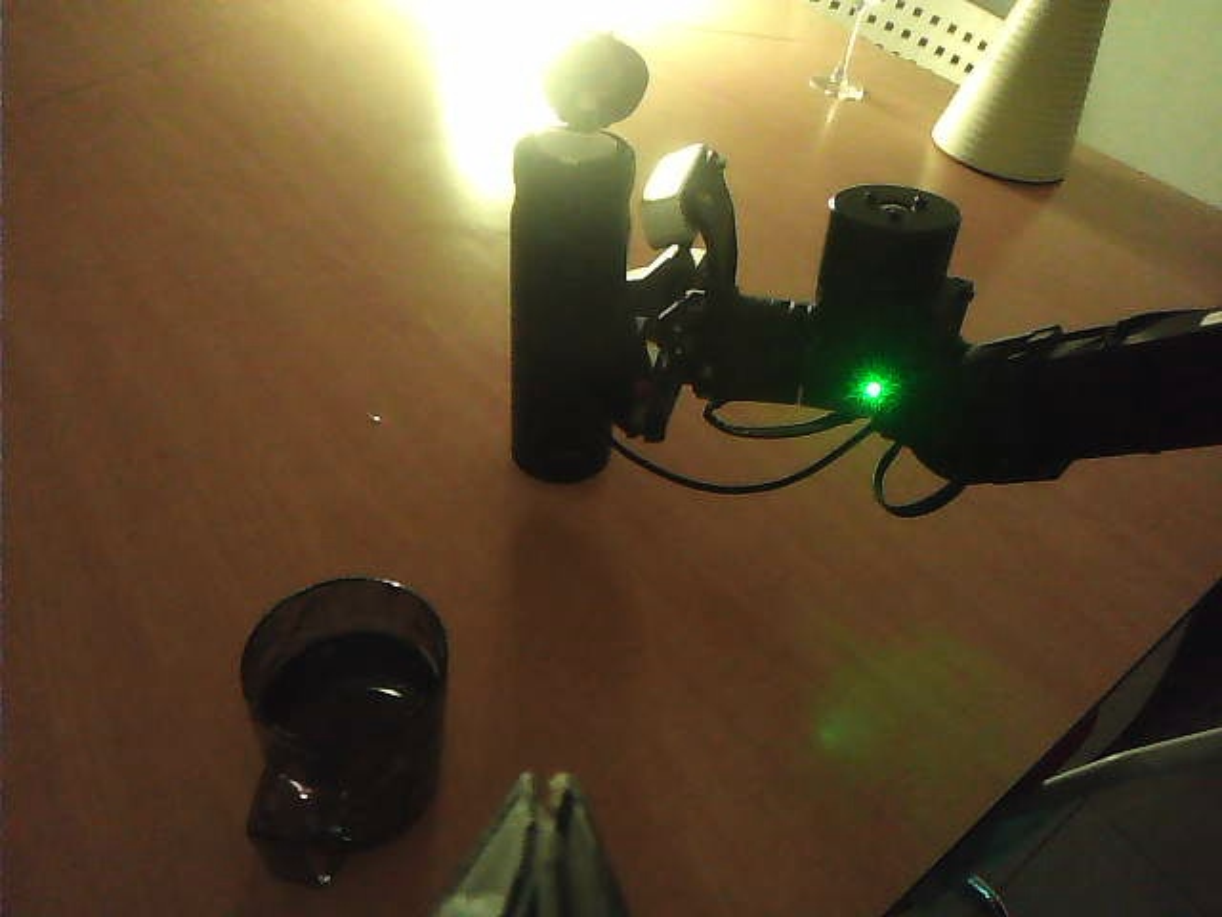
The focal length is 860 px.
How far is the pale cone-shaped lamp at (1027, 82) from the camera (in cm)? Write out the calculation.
Actual size ≈ 12.9 cm
Edge pixels: (975, 68), (1085, 99)
Size in pixels = √((1085 − 975)² + (99 − 68)²) = 114 px
Distance = focal length × actual size ÷ size in pixels = 860 × 12.9 ÷ 114 = 97.3 cm
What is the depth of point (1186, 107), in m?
1.107
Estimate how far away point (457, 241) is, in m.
0.769
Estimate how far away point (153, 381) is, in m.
0.585
